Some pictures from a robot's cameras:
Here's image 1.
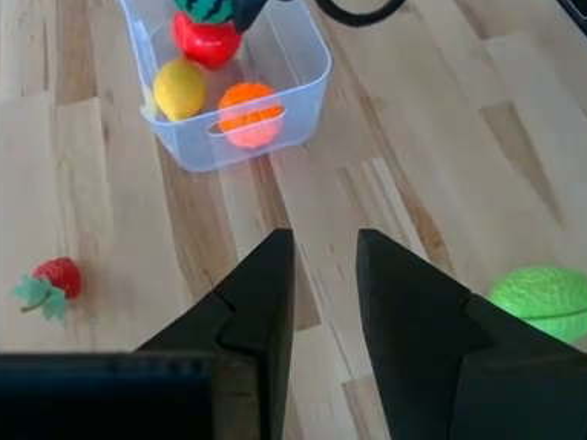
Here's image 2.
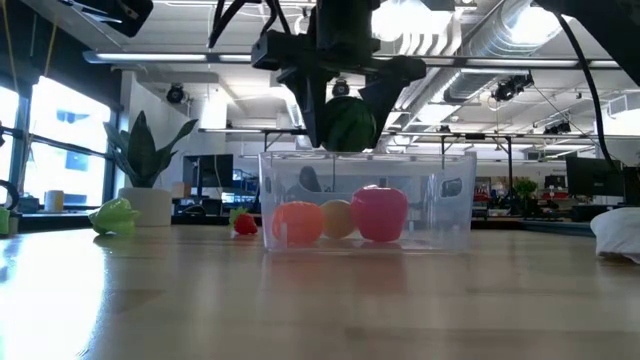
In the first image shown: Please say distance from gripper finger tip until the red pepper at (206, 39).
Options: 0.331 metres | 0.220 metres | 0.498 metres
0.331 metres
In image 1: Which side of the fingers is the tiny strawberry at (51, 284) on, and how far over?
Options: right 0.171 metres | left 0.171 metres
left 0.171 metres
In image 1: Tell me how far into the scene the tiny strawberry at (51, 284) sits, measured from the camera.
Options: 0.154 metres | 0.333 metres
0.333 metres
